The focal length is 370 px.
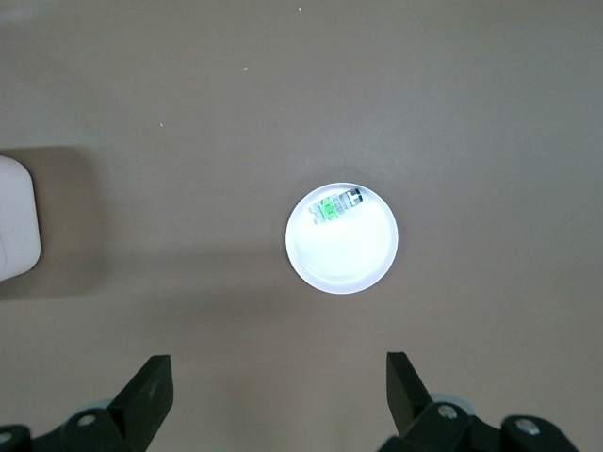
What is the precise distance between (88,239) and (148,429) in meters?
0.590

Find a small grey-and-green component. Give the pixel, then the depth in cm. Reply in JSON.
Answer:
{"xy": [332, 210], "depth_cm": 57.9}

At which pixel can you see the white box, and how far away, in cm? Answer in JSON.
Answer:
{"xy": [14, 221], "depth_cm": 55.5}

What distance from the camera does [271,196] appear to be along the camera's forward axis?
611mm

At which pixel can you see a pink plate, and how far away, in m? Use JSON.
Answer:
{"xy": [340, 268], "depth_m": 0.618}

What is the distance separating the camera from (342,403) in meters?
0.643

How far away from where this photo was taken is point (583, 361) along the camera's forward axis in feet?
2.061

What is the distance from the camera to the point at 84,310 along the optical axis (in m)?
0.635

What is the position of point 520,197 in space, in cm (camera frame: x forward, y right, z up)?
(60.3, 36.2, 5.0)

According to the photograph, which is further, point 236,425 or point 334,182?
point 236,425

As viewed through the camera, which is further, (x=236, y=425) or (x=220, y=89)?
(x=236, y=425)

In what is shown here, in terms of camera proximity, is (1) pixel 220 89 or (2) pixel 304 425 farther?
(2) pixel 304 425

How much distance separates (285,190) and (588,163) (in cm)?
50.1

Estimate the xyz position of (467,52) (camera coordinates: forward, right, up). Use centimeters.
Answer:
(58.2, 26.5, 28.3)

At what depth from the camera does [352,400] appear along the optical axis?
25.29 inches

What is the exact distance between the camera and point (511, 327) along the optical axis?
2.049ft

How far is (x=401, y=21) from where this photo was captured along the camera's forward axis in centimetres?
57.9

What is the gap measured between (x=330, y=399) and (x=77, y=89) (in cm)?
68.2

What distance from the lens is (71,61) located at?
1.950 ft

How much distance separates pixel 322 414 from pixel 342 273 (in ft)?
0.851
